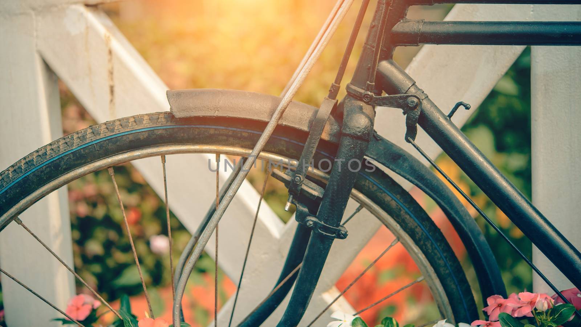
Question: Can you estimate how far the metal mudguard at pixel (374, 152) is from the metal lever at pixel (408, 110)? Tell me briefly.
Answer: Roughly 0.071 m.

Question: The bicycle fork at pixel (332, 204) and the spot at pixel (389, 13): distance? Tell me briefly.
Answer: Around 0.232 m.

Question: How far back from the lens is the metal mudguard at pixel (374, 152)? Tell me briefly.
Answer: I'd estimate 0.683 m.

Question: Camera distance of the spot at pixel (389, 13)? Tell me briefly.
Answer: About 0.632 m from the camera.

